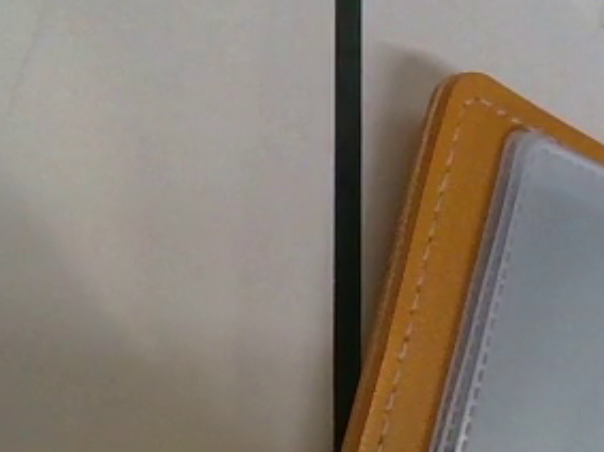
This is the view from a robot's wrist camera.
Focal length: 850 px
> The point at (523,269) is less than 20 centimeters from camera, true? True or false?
True
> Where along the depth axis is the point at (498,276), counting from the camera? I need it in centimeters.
10.1 centimeters
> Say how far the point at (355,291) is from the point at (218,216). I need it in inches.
0.8 inches
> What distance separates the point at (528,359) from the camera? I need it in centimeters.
10.2 centimeters
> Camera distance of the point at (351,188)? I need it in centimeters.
10.3 centimeters
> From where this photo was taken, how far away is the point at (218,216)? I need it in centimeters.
9.4 centimeters
